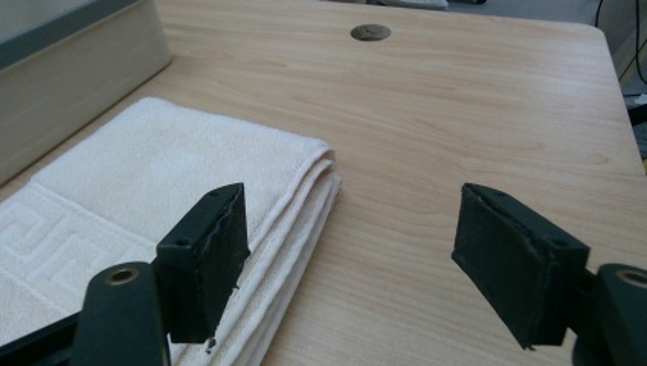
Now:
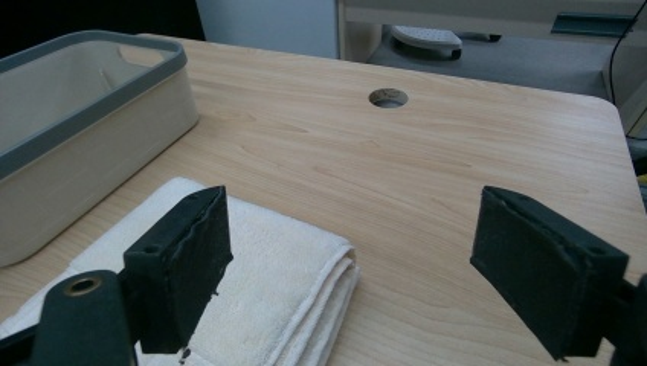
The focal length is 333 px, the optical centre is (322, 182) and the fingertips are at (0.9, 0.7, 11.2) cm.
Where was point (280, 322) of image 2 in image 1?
[256, 218]
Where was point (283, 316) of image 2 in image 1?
[259, 211]
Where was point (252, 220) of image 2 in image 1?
[226, 128]
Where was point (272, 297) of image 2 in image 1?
[247, 195]
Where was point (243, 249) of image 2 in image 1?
[217, 155]
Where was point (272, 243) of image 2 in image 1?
[247, 148]
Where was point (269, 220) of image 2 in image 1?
[244, 128]
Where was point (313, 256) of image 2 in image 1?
[290, 156]
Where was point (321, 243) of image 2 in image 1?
[298, 144]
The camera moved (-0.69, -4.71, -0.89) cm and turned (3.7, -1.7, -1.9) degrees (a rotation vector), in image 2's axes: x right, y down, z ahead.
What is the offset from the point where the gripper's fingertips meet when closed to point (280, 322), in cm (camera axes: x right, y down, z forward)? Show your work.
In image 1: (256, 218)
Lens distortion: small
With the camera's turn undone = (256, 218) rotated by (-3.7, 1.7, 1.9) degrees = (264, 238)
Disparity in y = 238 - 322 = -84 px
Pixels from centre = 238 - 182 = 56 px
Depth = (focal length × move down - pixels from centre × move ahead) / disparity = (333 × (-4.71) - 56 × (-0.89)) / (-84) = (-1568.43 - (-49.84)) / (-84) = -1518.59 / (-84) = 18.1 cm
Right of the camera = (x - centre x) × depth / focal length = (280 - 322) × 18.1 / 333 = -2.3 cm
Down from the camera = (y - centre y) × depth / focal length = (322 - 182) × 18.1 / 333 = 7.6 cm
Offset = (right, down, depth) - fingertips = (-2.3, 7.6, 18.1) - (0.9, 0.7, 11.2) = (-3.2, 6.9, 6.9) cm
Would closing now pinch that exact spot? no
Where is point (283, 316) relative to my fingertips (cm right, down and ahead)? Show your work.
In image 1: (259, 211)
Lens distortion: small
With the camera's turn undone = (259, 211) rotated by (-3.7, 1.7, 1.9) degrees = (267, 231)
Disparity in y = 231 - 316 = -85 px
Pixels from centre = 231 - 182 = 49 px
Depth = (focal length × move down - pixels from centre × move ahead) / disparity = (333 × (-4.71) - 49 × (-0.89)) / (-85) = (-1568.43 - (-43.61)) / (-85) = -1524.82 / (-85) = 17.9 cm
Right of the camera = (x - centre x) × depth / focal length = (283 - 322) × 17.9 / 333 = -2.1 cm
Down from the camera = (y - centre y) × depth / focal length = (316 - 182) × 17.9 / 333 = 7.2 cm
Offset = (right, down, depth) - fingertips = (-2.1, 7.2, 17.9) - (0.9, 0.7, 11.2) = (-3.0, 6.5, 6.7) cm
Would closing now pinch that exact spot? no
